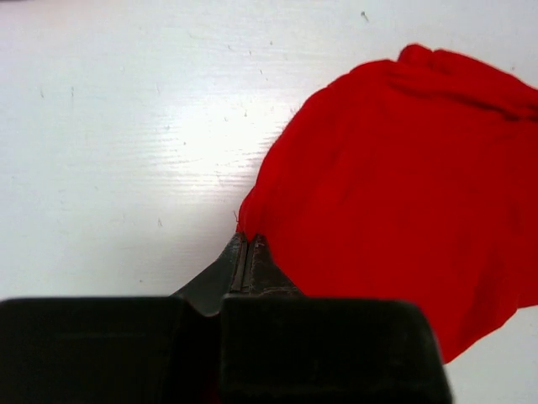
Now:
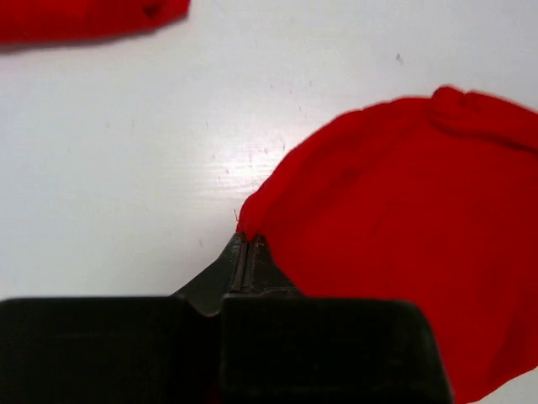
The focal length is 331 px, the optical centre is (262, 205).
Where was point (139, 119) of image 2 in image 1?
[79, 87]
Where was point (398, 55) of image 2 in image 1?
[363, 12]
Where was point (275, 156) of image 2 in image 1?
[237, 126]
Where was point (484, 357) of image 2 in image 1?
[456, 320]
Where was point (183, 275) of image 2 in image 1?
[143, 259]
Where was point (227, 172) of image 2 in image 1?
[184, 143]
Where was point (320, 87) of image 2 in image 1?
[282, 47]
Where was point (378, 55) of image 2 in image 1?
[343, 12]
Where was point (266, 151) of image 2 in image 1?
[226, 120]
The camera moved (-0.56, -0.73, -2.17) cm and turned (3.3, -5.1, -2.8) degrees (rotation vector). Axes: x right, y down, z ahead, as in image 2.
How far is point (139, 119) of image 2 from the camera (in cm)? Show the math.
Match in image 1: (79, 87)
Lens distortion: small
Without the rotation = (79, 87) rotated by (-3.3, 5.1, 2.8) degrees = (124, 105)
Shift in x = 124 - 139 = -15 px
Pixels from centre = 124 - 262 = -138 px
Depth = (focal length · move right - pixels from centre · move ahead) / shift = (331 · (-0.56) - (-138) · (-2.17)) / (-15) = (-185.36 - 299.46) / (-15) = -484.82 / (-15) = 32.3 cm
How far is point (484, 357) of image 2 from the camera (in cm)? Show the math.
Match in image 1: (456, 320)
Lens distortion: small
Without the rotation = (456, 320) rotated by (-3.3, 5.1, 2.8) degrees = (496, 360)
Shift in x = 496 - 484 = 12 px
Pixels from centre = 496 - 262 = 234 px
Depth = (focal length · move right - pixels from centre · move ahead) / shift = (331 · (-0.56) - 234 · (-2.17)) / 12 = (-185.36 - (-507.78)) / 12 = 322.42 / 12 = 26.9 cm
